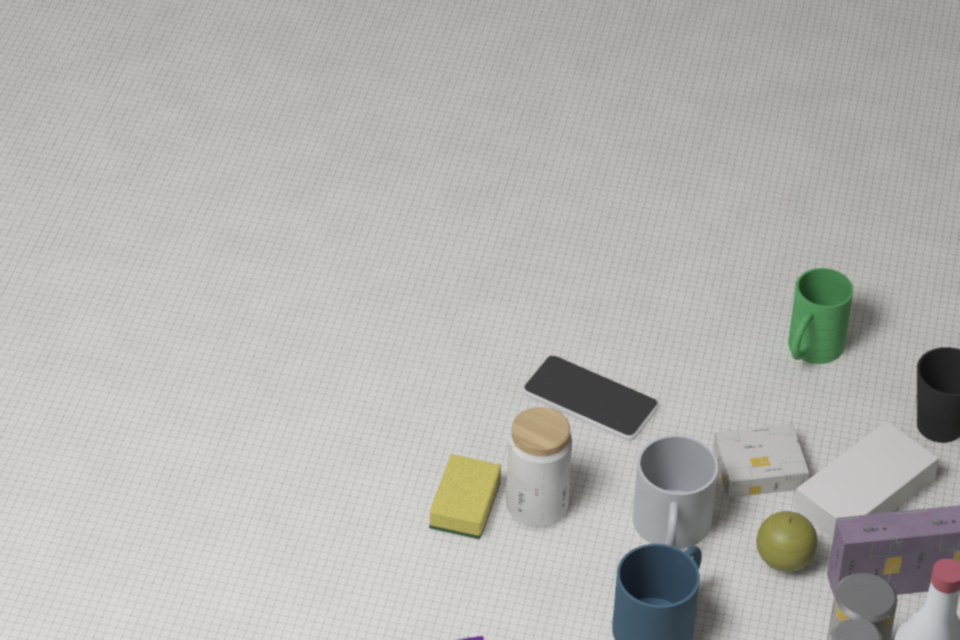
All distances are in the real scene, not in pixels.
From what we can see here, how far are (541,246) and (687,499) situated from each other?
0.516 meters

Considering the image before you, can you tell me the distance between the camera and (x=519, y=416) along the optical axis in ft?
10.225

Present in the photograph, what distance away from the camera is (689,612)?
3.009m

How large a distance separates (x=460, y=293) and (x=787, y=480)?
486mm

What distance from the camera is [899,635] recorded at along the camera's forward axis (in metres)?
2.827

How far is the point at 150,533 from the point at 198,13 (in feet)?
3.022

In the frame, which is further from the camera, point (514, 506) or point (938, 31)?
point (938, 31)

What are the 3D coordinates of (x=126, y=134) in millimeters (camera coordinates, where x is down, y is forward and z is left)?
(-237, 3633, 452)

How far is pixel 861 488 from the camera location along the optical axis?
317.9 cm

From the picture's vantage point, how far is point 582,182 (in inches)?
141.21

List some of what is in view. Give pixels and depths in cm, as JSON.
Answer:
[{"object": "mug", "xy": [656, 593], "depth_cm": 309.5}, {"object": "jar", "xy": [539, 466], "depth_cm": 309.9}]

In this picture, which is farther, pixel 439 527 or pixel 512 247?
pixel 512 247

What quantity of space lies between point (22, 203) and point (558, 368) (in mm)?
719

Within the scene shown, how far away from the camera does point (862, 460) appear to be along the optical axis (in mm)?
3210

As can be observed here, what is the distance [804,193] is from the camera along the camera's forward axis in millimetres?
3581

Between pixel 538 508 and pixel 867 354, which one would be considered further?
pixel 867 354

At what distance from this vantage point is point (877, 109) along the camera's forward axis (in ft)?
12.141

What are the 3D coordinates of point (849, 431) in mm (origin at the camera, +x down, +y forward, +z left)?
(129, 3290, -428)
